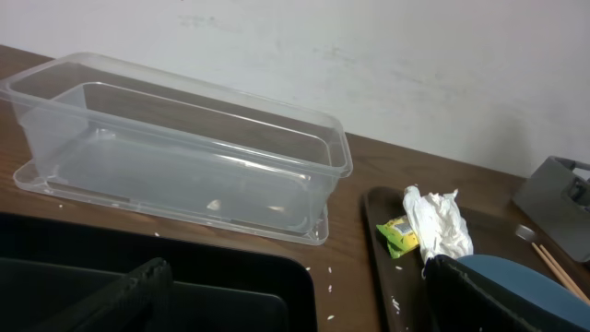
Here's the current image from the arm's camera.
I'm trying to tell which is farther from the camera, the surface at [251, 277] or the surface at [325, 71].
The surface at [325, 71].
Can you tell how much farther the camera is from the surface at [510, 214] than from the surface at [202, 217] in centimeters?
20.4 cm.
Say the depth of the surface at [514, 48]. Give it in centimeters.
54.6 cm.
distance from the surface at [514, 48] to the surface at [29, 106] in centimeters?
71.2 cm.
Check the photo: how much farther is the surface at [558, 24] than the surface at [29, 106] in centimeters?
28.5 cm.
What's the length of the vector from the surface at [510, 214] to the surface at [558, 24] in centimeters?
34.8 cm.
